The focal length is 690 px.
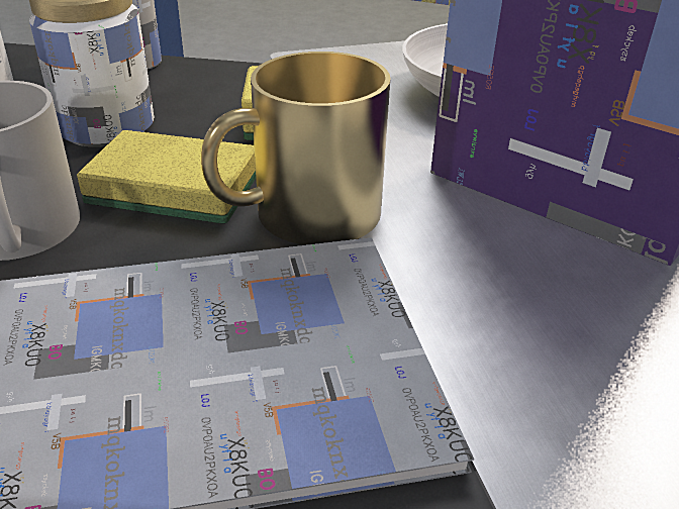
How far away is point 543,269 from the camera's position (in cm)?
42.9

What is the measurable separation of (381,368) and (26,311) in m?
0.196

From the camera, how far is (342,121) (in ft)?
1.292

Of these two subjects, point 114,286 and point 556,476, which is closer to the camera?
point 556,476

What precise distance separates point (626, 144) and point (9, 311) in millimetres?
365

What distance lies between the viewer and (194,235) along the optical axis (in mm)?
454

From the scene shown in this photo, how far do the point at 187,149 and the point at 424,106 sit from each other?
22.6cm

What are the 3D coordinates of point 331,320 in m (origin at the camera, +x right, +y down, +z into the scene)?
(-0.004, 0.035, 0.372)

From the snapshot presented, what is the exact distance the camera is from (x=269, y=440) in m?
0.307

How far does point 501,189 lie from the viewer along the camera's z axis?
0.486m

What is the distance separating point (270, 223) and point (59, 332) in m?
0.151

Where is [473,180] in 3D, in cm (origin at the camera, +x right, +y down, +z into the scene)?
(9.5, -5.3, 49.8)

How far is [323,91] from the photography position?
467mm

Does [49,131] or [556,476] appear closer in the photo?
[556,476]

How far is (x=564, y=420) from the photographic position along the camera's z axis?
0.334 m

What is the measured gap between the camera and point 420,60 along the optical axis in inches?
25.62

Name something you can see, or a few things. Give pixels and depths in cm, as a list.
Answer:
- book [176, 389]: 32.9 cm
- sponge [165, 176]: 46.7 cm
- mug [311, 145]: 40.1 cm
